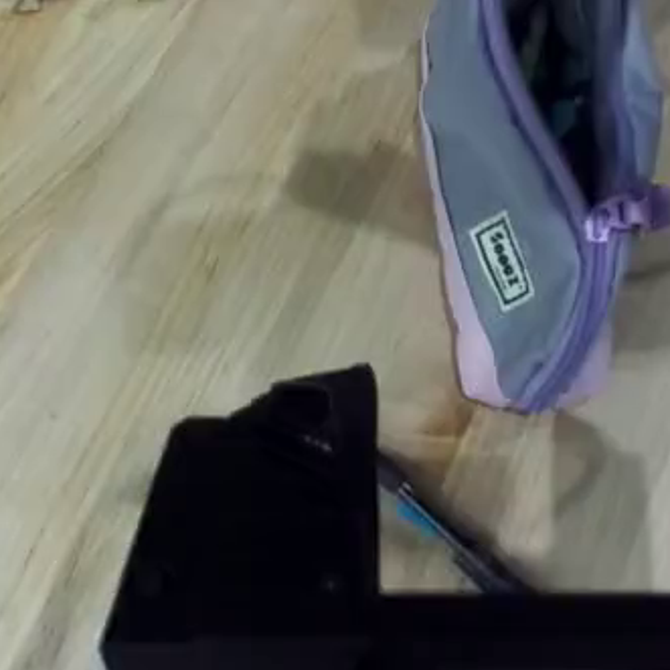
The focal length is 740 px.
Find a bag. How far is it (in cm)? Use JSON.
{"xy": [523, 276], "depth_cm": 30.1}
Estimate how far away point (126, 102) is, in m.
0.389
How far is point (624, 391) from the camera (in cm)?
35.8
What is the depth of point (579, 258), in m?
0.277
